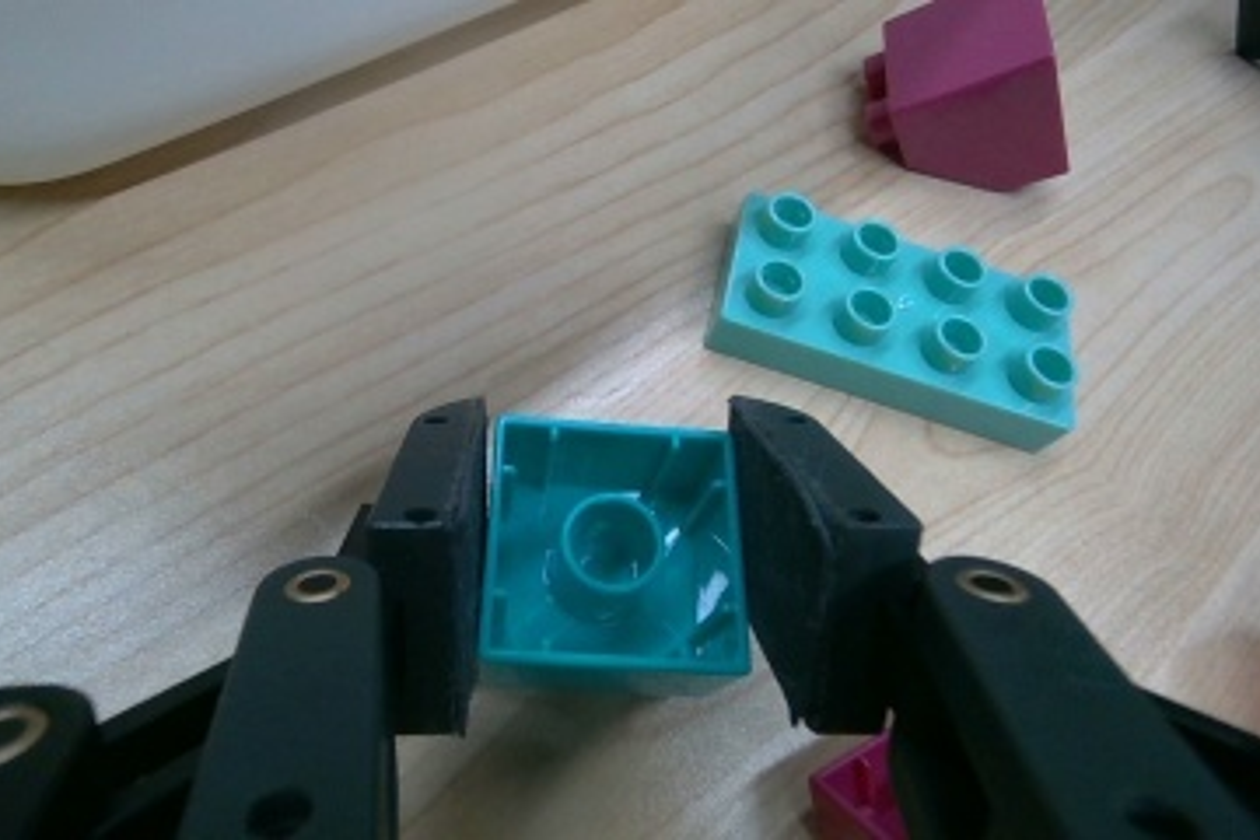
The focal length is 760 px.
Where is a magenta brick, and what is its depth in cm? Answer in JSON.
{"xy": [960, 117], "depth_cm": 15.3}
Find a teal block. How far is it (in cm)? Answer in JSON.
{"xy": [883, 316], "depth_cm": 13.1}
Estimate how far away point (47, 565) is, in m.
0.106
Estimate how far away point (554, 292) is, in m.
0.139
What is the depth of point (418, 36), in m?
0.149
